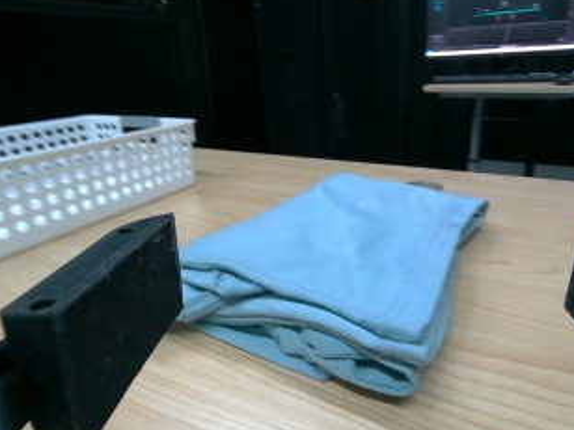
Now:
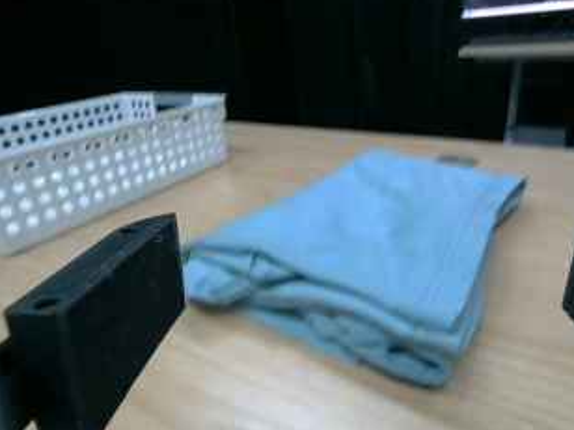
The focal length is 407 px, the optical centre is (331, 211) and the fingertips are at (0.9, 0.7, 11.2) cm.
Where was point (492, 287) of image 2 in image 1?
[457, 302]
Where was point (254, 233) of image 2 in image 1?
[222, 250]
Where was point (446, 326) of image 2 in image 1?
[413, 337]
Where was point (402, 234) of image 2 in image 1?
[370, 250]
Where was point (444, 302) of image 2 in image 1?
[411, 313]
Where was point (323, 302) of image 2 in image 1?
[291, 316]
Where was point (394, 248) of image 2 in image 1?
[362, 263]
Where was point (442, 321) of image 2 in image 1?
[409, 331]
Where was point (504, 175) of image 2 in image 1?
[467, 197]
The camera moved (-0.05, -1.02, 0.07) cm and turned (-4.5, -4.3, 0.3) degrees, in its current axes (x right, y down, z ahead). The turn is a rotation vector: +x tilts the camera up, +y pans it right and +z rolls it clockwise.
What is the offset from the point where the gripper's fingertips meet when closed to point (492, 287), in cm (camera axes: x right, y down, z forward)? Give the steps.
In image 1: (457, 302)
Lens distortion: small
Without the rotation = (457, 302) rotated by (4.5, 4.3, -0.3) degrees = (490, 270)
Shift in y = 270 − 287 = -17 px
Pixels from centre = 270 − 211 = 59 px
Depth = (focal length × move down − pixels from centre × move ahead) ÷ shift = (407 × (-1.02) − 59 × 0.07) ÷ (-17) = (-415.14 − 4.13) ÷ (-17) = -419.27 ÷ (-17) = 24.7 cm
Right of the camera = (x − centre x) × depth ÷ focal length = (492 − 331) × 24.7 ÷ 407 = 9.8 cm
Down from the camera = (y − centre y) × depth ÷ focal length = (287 − 211) × 24.7 ÷ 407 = 4.6 cm
From the fingertips = (right, down, depth) − fingertips = (9.8, 4.6, 24.7) − (0.9, 0.7, 11.2) = (8.9, 3.9, 13.5) cm
Would closing now pinch that exact spot? no
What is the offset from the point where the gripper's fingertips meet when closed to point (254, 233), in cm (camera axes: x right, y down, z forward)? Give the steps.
In image 1: (222, 250)
Lens distortion: small
Without the rotation = (222, 250) rotated by (4.5, 4.3, -0.3) degrees = (255, 218)
Shift in y = 218 − 233 = -15 px
Pixels from centre = 218 − 211 = 7 px
Depth = (focal length × move down − pixels from centre × move ahead) ÷ shift = (407 × (-1.02) − 7 × 0.07) ÷ (-15) = (-415.14 − 0.49) ÷ (-15) = -415.63 ÷ (-15) = 27.7 cm
Right of the camera = (x − centre x) × depth ÷ focal length = (254 − 331) × 27.7 ÷ 407 = -5.2 cm
Down from the camera = (y − centre y) × depth ÷ focal length = (233 − 211) × 27.7 ÷ 407 = 1.5 cm
From the fingertips = (right, down, depth) − fingertips = (-5.2, 1.5, 27.7) − (0.9, 0.7, 11.2) = (-6.1, 0.8, 16.5) cm
Would closing now pinch that exact spot? no
